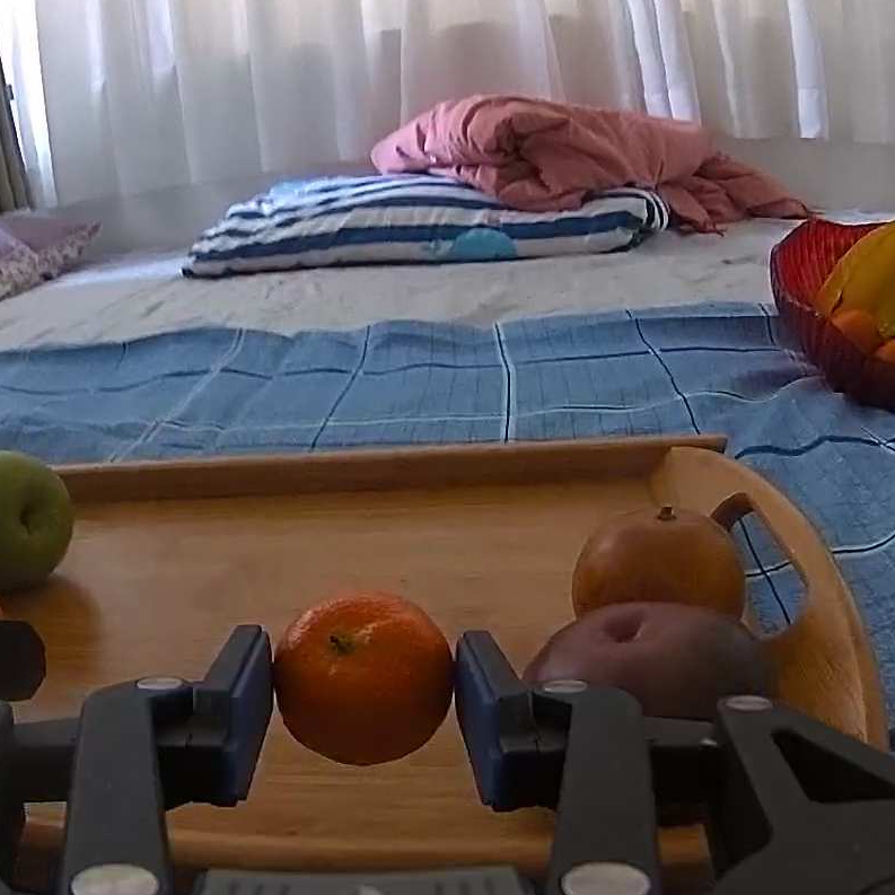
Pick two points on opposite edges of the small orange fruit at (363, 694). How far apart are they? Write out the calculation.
Actual span ≈ 2.9 cm
Edge pixels: (363, 594), (363, 764)
Span in the image = 764 - 594 = 170 px
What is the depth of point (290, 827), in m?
0.20
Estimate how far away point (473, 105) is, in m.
1.17
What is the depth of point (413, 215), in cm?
116.7
